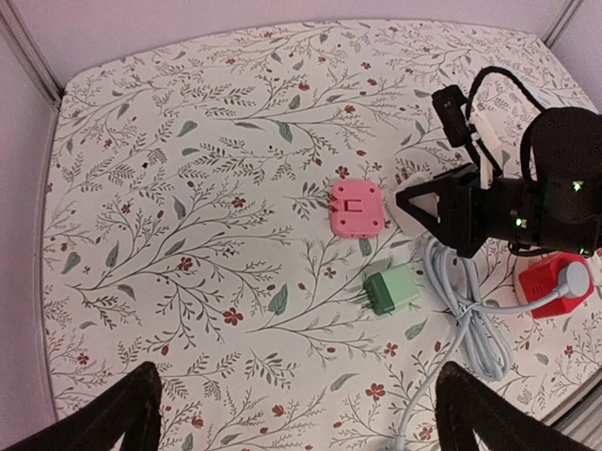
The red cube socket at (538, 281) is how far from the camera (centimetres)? about 27.4 cm
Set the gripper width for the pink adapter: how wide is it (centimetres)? about 5.9 cm
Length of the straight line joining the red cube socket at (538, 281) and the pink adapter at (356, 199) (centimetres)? about 22.6 cm
